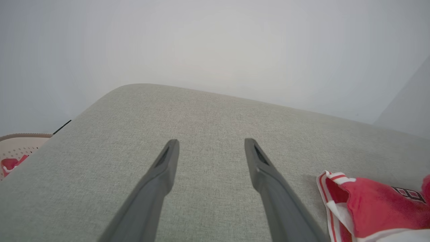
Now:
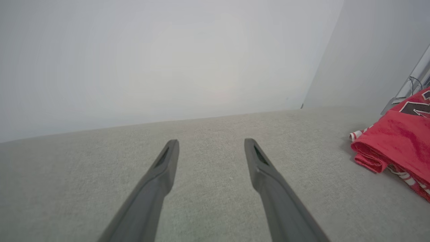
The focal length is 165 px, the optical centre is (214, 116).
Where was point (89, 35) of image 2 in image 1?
[215, 28]
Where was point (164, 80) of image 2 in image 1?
[252, 70]
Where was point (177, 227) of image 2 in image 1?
[268, 147]
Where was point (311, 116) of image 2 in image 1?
[375, 127]
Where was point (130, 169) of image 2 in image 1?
[237, 115]
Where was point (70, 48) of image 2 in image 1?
[201, 35]
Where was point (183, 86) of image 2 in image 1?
[265, 78]
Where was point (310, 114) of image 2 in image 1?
[374, 126]
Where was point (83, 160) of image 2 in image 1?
[208, 103]
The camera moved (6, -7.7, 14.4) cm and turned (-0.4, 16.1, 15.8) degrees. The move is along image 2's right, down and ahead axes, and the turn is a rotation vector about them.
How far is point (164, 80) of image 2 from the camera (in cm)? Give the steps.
Same point in image 1: (252, 70)
Lens distortion: small
With the camera's turn undone = (252, 70) rotated by (0.4, -16.1, -15.8) degrees = (192, 67)
Shift in x = 192 − 164 = 28 px
Pixels from centre = 192 − 214 = -22 px
Depth = (focal length × move right − pixels from centre × move ahead) ÷ shift = (165 × 6 − (-22) × 14.4) ÷ 28 = (990 − (-316.8)) ÷ 28 = 1306.8 ÷ 28 = 46.7 cm
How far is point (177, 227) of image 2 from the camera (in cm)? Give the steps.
Same point in image 1: (268, 147)
Lens distortion: small
With the camera's turn undone = (268, 147) rotated by (0.4, -16.1, -15.8) degrees = (226, 135)
Shift in y = 135 − 227 = -92 px
Pixels from centre = 135 − 116 = 19 px
Depth = (focal length × move down − pixels from centre × move ahead) ÷ shift = (165 × (-7.7) − 19 × 14.4) ÷ (-92) = (-1270.5 − 273.6) ÷ (-92) = -1544.1 ÷ (-92) = 16.8 cm
